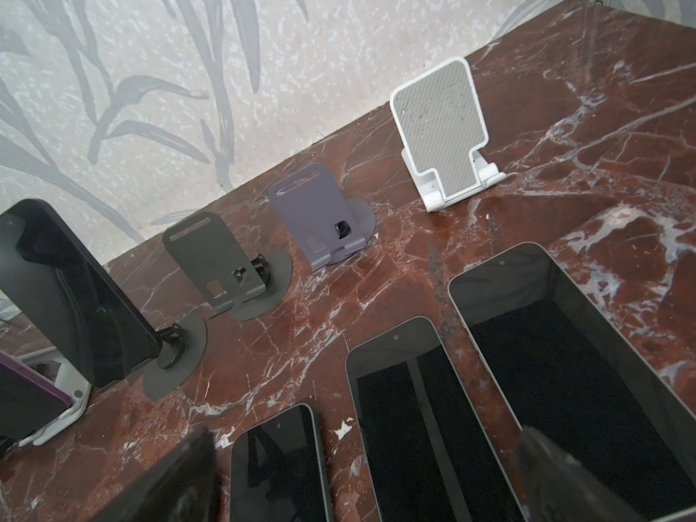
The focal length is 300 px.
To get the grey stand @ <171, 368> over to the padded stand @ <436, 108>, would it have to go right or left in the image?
right
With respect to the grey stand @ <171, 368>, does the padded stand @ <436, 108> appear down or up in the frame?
up
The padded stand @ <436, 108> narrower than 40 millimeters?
No
